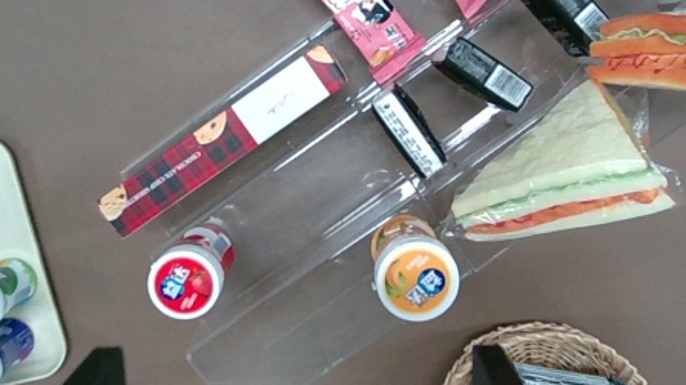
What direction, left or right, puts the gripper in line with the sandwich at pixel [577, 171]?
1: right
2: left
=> 1: right
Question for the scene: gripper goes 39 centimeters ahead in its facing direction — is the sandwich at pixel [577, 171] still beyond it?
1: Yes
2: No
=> 2: No
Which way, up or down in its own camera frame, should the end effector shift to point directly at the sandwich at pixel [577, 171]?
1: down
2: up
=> 2: up
